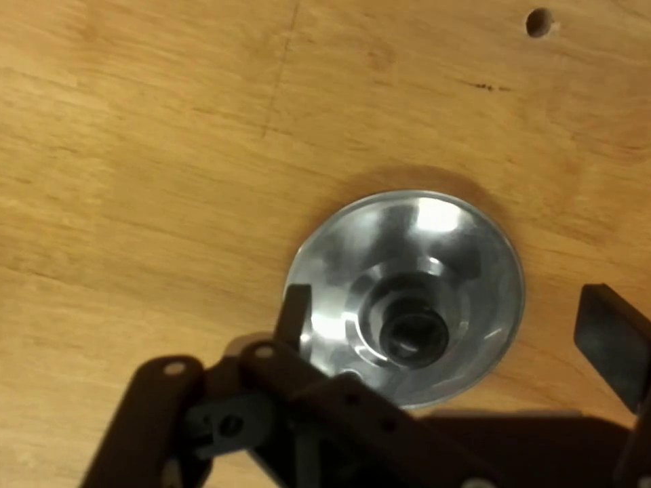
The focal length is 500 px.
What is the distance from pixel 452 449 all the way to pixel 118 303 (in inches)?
6.44

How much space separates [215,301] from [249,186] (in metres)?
0.050

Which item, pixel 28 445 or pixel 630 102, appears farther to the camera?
pixel 28 445

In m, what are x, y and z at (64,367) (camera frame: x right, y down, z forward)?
(-0.107, 0.051, 0.212)

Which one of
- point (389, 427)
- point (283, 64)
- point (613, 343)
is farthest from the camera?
point (283, 64)

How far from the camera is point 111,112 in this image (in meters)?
0.180

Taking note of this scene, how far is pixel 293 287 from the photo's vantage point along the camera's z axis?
0.152 metres

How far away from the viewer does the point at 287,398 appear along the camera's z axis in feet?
0.317

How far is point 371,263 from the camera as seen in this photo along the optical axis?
0.196m

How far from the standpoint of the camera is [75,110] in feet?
0.589

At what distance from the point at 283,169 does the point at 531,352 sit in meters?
0.134

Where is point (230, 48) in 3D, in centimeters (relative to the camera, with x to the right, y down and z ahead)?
(-3.2, -6.7, 17.4)

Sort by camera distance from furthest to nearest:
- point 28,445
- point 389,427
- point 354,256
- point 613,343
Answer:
point 28,445 > point 354,256 > point 613,343 > point 389,427

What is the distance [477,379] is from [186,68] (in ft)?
0.561

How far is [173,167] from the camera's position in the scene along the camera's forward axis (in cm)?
18.6

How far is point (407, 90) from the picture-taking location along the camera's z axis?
17.8 centimetres

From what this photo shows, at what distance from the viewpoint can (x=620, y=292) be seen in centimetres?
20.5

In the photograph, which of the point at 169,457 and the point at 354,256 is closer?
the point at 169,457

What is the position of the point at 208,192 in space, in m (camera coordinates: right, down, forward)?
(-0.044, -0.019, 0.189)

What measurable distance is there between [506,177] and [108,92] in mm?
148

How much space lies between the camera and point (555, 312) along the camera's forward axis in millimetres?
208

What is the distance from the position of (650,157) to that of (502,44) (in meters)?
0.075

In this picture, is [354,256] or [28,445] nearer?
[354,256]
